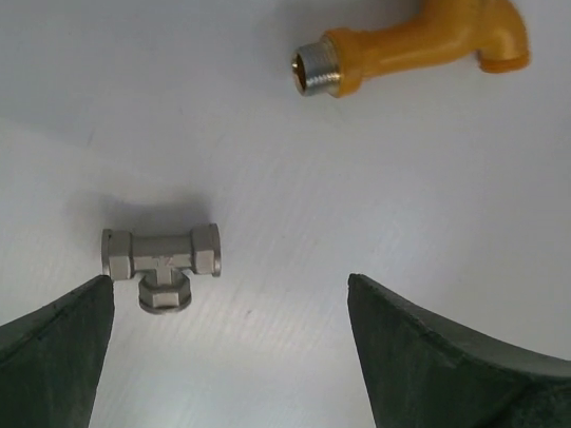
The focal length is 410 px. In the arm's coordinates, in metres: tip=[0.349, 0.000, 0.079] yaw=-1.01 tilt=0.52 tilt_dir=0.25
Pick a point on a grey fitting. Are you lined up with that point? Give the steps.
Grey fitting: pixel (162, 258)
Going straight down, the gripper lands at: (212, 234)
Gap right in the picture ≈ -0.025 m
Gap up in the picture ≈ -0.007 m
Picture right, in the arm's axes = (cos(yaw), sin(yaw)) = (cos(-1.01), sin(-1.01)) = (0.532, -0.847)
Picture up, in the arm's axes = (-sin(yaw), cos(yaw)) = (0.847, 0.532)
Move = gap right × picture right + gap up × picture up = -0.025 × (0.532, -0.847) + (-0.007) × (0.847, 0.532) = (-0.019, 0.017) m
New position = tip + move = (0.349, 0.000) + (-0.019, 0.017) = (0.330, 0.017) m
Length of the move = √((-0.019)² + 0.017²) = 0.025 m
Lined up (within 0.02 m)? 0.025 ≥ 0.02, so no
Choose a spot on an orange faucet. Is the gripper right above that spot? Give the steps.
Orange faucet: pixel (463, 19)
Going straight down, the gripper lands at: (212, 234)
Gap right in the picture ≈ 0.104 m
Gap up in the picture ≈ 0.092 m
Picture right, in the arm's axes = (cos(yaw), sin(yaw)) = (cos(-1.01), sin(-1.01)) = (0.532, -0.847)
Picture up, in the arm's axes = (-sin(yaw), cos(yaw)) = (0.847, 0.532)
Move = gap right × picture right + gap up × picture up = 0.104 × (0.532, -0.847) + 0.092 × (0.847, 0.532) = (0.133, -0.039) m
New position = tip + move = (0.349, 0.000) + (0.133, -0.039) = (0.482, -0.039) m
Length of the move = √(0.133² + (-0.039)²) = 0.139 m
Lined up (within 0.02 m)? 0.139 ≥ 0.02, so no
